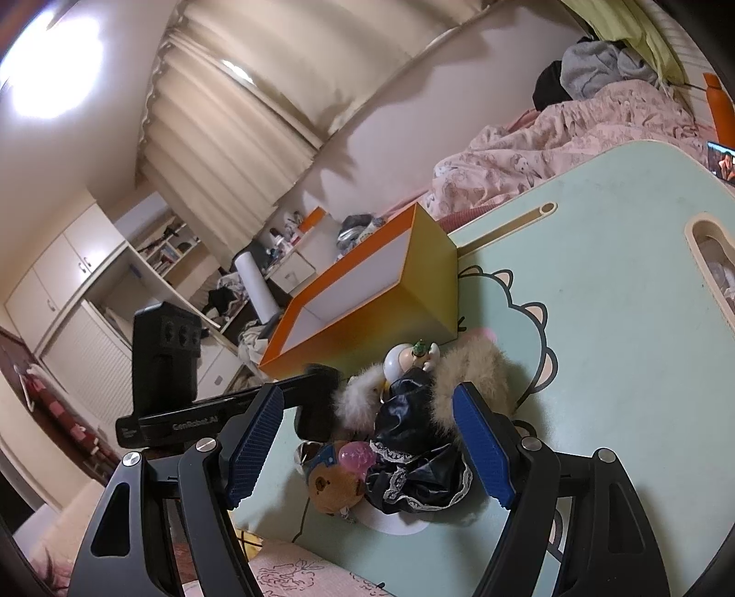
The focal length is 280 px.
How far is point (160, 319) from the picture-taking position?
162mm

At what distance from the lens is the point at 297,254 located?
61.20 inches

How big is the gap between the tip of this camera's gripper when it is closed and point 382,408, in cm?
3.4

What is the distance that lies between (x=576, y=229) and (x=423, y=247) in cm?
12.9

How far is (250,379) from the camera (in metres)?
1.988

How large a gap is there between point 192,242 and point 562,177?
9.169 ft

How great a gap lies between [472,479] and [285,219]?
6.732 feet

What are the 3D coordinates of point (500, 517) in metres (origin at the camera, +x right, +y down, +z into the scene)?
(0.064, 0.099, 0.099)

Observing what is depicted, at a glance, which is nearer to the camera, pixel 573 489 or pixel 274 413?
pixel 573 489

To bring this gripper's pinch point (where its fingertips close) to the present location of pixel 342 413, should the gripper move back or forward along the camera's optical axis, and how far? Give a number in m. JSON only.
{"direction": "forward", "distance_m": 0.063}

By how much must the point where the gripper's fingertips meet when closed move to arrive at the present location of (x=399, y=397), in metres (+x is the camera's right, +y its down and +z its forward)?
(0.017, 0.011, 0.021)

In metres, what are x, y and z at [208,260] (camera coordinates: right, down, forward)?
(-1.480, -0.481, 2.305)

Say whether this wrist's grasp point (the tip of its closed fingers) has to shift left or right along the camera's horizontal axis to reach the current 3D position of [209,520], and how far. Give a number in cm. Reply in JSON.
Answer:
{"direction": "left", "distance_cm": 3.7}

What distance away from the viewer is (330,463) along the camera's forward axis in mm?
174

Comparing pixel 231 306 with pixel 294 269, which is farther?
pixel 231 306

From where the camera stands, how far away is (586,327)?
0.412 ft

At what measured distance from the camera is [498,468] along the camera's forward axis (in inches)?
2.66

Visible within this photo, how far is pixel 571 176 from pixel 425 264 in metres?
0.180

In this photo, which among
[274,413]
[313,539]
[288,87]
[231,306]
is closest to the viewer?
[274,413]

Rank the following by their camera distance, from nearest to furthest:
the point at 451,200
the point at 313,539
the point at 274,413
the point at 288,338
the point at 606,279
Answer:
the point at 274,413 < the point at 606,279 < the point at 313,539 < the point at 288,338 < the point at 451,200

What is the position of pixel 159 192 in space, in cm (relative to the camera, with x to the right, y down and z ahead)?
(-199.8, -115.1, 199.3)

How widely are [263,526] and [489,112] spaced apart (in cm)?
152.4

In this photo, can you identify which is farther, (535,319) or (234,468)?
(535,319)

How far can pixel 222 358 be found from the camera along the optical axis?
190.3cm

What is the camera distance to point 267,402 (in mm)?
97

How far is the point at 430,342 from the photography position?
0.213 m

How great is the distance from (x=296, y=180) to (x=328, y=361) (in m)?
1.601
